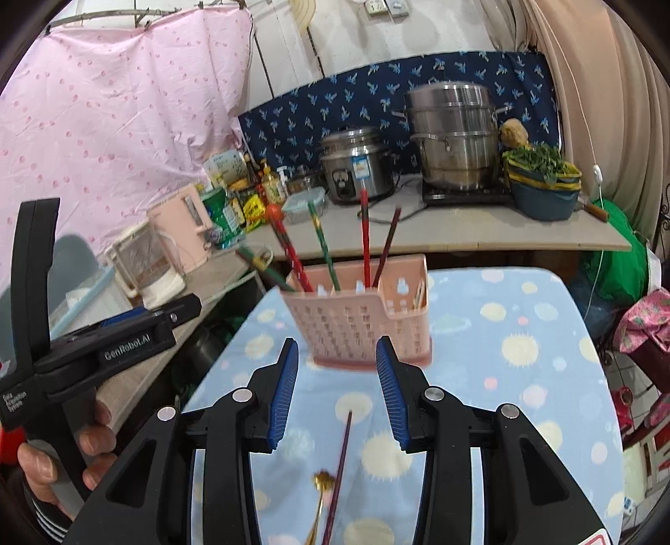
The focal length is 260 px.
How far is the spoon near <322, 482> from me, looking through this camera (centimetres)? Depth: 23.6 centimetres.
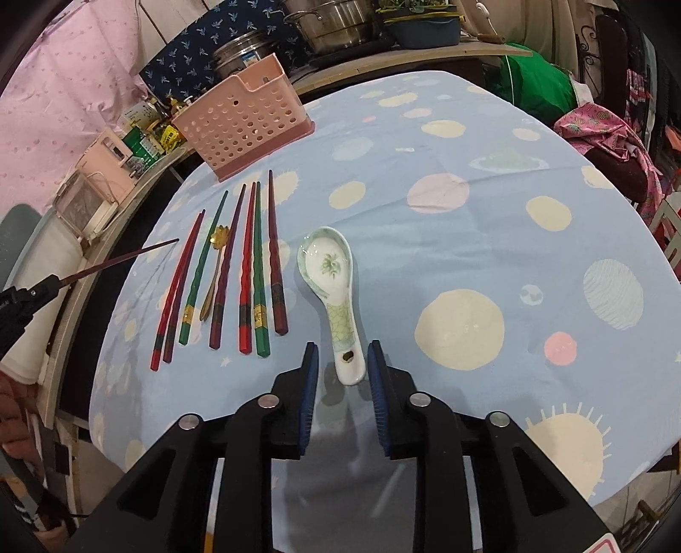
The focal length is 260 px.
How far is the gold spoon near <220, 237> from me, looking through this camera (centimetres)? Depth: 26.5 centimetres.
